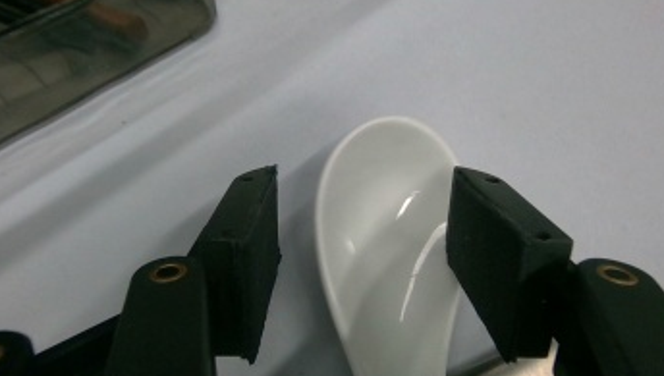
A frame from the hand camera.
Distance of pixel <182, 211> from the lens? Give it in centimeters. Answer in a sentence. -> The camera is 11.6 cm from pixel <182, 211>.
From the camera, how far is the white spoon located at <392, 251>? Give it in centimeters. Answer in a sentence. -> That's 10.3 cm.
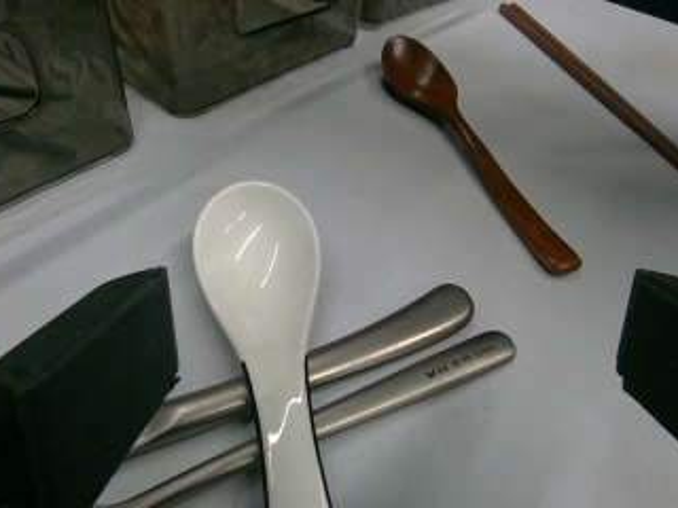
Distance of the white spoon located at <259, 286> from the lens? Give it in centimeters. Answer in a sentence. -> The camera is 15.2 cm from the white spoon located at <259, 286>.
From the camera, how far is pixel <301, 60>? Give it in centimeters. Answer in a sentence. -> That's 27.4 cm.
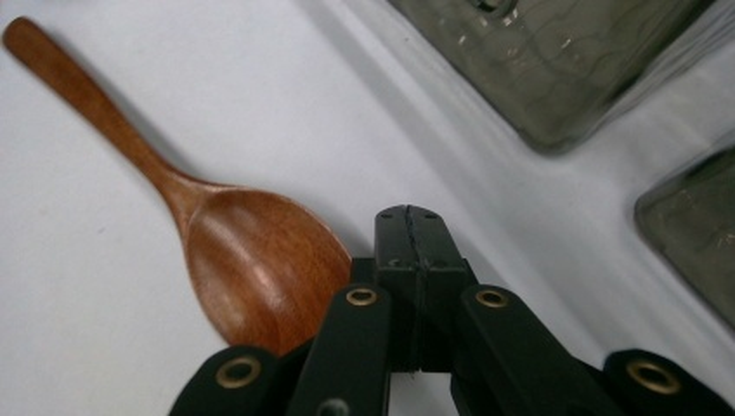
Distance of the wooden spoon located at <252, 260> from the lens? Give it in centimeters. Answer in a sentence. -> The camera is 8.9 cm from the wooden spoon located at <252, 260>.
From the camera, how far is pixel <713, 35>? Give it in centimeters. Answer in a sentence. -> That's 10.0 cm.
